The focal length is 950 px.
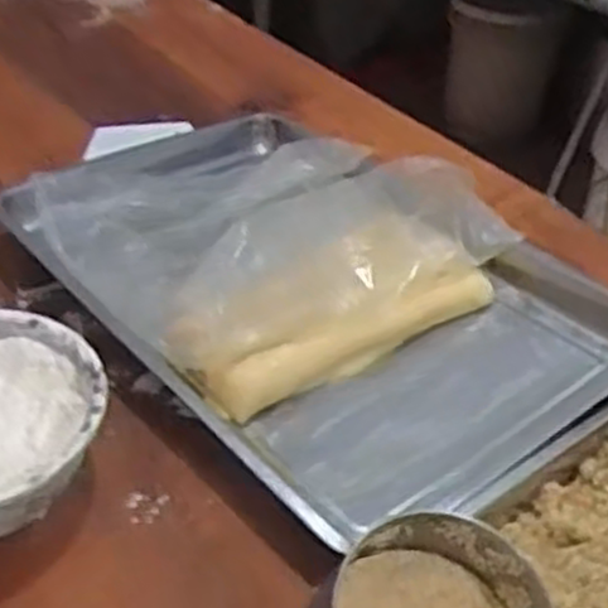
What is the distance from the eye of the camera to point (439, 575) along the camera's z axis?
0.614m

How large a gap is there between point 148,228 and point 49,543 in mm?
395

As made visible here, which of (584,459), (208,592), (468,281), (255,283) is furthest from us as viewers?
(468,281)

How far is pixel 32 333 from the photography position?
780 millimetres

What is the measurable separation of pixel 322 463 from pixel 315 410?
61 mm

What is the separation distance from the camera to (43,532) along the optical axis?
0.716 m

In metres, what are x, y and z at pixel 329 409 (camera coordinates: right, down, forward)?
(0.022, 0.092, 0.829)

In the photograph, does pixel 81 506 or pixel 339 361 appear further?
pixel 339 361

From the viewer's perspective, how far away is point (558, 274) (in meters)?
0.961

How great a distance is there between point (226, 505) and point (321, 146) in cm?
46.2

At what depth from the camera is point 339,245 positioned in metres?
0.904

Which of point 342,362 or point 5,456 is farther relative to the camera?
point 342,362

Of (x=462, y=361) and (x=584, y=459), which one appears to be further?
(x=462, y=361)

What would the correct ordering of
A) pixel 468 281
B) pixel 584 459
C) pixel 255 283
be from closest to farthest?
1. pixel 584 459
2. pixel 255 283
3. pixel 468 281

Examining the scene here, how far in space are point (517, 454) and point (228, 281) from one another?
0.285 metres

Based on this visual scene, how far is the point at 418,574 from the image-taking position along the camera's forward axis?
0.614m

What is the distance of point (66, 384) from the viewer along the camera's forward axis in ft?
2.502

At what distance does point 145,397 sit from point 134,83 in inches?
28.66

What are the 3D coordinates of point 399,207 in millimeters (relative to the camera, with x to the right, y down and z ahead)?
(99, -100, 1003)

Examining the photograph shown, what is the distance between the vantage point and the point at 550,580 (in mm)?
622

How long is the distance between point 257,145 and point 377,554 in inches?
26.80

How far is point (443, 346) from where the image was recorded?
3.006 ft

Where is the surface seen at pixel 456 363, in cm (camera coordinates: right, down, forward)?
(14.0, 5.6, 88.4)
